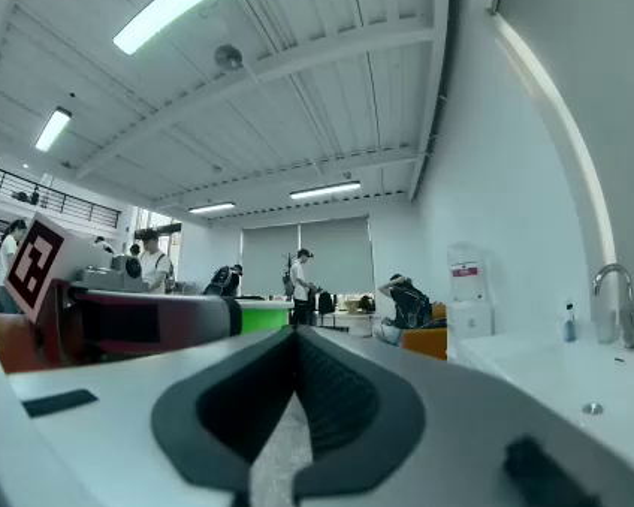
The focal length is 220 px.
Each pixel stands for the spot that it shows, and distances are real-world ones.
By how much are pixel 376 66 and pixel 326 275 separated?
426.5 cm

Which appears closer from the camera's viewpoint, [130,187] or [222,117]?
[222,117]

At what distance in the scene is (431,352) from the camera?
2.203m

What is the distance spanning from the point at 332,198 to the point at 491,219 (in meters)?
3.772

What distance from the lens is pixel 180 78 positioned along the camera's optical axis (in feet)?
5.046

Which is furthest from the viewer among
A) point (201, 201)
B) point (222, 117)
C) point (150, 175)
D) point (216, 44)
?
point (201, 201)

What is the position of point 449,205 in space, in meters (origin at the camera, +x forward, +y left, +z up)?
(2.559, -1.640, 0.543)

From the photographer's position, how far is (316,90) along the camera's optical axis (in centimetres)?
194.5

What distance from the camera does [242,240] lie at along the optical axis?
18.523 ft

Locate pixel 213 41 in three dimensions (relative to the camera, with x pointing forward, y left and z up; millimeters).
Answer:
(1231, 830, 1718)

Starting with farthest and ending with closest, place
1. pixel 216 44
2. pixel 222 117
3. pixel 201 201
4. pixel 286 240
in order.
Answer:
pixel 286 240
pixel 201 201
pixel 222 117
pixel 216 44

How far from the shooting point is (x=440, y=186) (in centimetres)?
280.1

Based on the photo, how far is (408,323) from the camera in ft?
8.422

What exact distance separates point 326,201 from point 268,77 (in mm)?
3715

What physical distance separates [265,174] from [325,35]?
8.590 ft

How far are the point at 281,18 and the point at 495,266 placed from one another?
2.501 metres

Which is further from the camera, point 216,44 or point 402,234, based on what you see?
point 402,234

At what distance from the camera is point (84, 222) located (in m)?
4.305

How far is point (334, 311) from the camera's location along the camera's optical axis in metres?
5.055

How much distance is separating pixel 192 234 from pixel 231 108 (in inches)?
188.73

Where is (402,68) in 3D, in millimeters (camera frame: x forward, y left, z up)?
(1660, -871, 1718)

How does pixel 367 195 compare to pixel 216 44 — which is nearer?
pixel 216 44

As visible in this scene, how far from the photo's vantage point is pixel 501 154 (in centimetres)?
117.4
